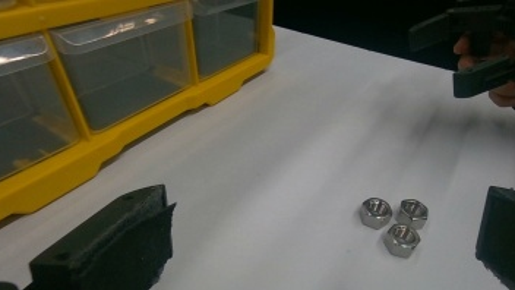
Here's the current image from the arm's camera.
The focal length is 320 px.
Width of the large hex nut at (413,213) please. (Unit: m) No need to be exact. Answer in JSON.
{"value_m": 0.02}
